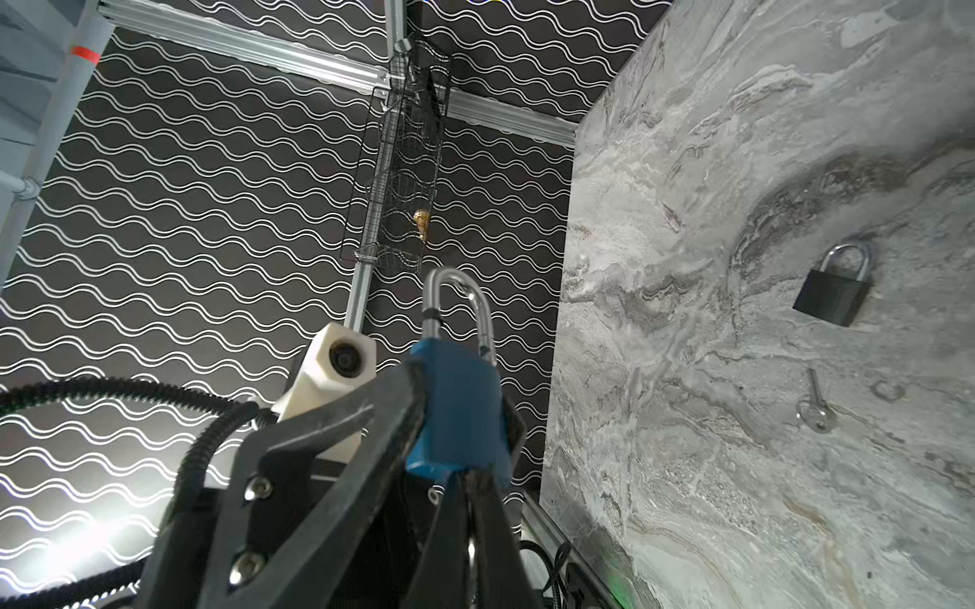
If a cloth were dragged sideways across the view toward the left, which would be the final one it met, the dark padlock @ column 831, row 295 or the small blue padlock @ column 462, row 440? the small blue padlock
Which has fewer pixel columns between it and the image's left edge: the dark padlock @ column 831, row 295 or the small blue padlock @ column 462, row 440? the small blue padlock
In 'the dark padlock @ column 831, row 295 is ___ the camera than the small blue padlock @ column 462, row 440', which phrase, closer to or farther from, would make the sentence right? farther from
